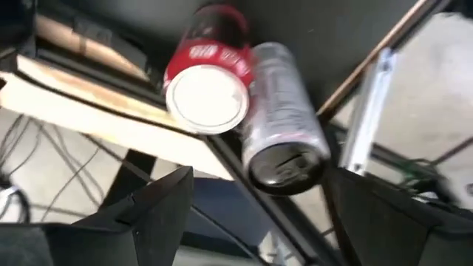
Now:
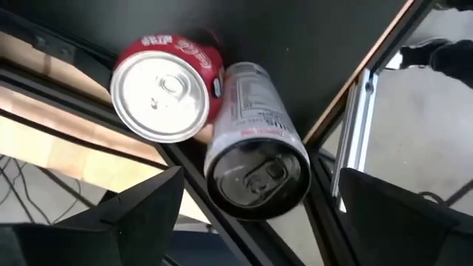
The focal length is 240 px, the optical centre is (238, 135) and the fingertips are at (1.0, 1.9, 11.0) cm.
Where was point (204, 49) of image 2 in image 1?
[241, 53]
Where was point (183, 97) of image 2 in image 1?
[225, 99]
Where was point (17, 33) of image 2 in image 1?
[59, 18]
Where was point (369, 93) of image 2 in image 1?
[386, 72]
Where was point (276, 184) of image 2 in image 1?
[300, 171]
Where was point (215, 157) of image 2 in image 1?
[253, 154]
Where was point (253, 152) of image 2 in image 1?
[284, 150]
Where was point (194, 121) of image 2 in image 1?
[233, 117]
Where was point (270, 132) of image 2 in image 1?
[299, 136]
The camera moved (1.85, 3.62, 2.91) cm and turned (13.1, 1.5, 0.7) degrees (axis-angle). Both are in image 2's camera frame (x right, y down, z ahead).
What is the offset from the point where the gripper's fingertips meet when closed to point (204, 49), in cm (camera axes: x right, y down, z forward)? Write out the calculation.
In image 1: (241, 53)
Lens distortion: small
With the camera's turn undone = (241, 53) rotated by (-13.1, -1.5, -0.7) degrees = (234, 111)
Shift in y = 111 − 49 = 62 px
Pixels from centre = 111 − 135 = -24 px
Depth = (focal length × move down − pixels from centre × move ahead) ÷ shift = (240 × 3.62 − (-24) × 2.91) ÷ 62 = (868.8 − (-69.84)) ÷ 62 = 938.64 ÷ 62 = 15.1 cm
Right of the camera = (x − centre x) × depth ÷ focal length = (204 − 238) × 15.1 ÷ 240 = -2.1 cm
Down from the camera = (y − centre y) × depth ÷ focal length = (49 − 135) × 15.1 ÷ 240 = -5.4 cm
Offset = (right, down, depth) − fingertips = (-2.1, -5.4, 15.1) − (1.0, 1.9, 11.0) = (-3.1, -7.3, 4.1) cm
Between the fingers? no
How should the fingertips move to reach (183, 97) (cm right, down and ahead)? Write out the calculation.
In image 1: (225, 99)
Lens distortion: small
With the camera's turn undone = (225, 99) rotated by (-13.1, -1.5, -0.7) degrees = (219, 154)
Shift in y = 154 − 97 = 57 px
Pixels from centre = 154 − 135 = 19 px
Depth = (focal length × move down − pixels from centre × move ahead) ÷ shift = (240 × 3.62 − 19 × 2.91) ÷ 57 = (868.8 − 55.29) ÷ 57 = 813.51 ÷ 57 = 14.3 cm
Right of the camera = (x − centre x) × depth ÷ focal length = (183 − 238) × 14.3 ÷ 240 = -3.3 cm
Down from the camera = (y − centre y) × depth ÷ focal length = (97 − 135) × 14.3 ÷ 240 = -2.3 cm
Offset = (right, down, depth) − fingertips = (-3.3, -2.3, 14.3) − (1.0, 1.9, 11.0) = (-4.3, -4.2, 3.3) cm
Between the fingers? no
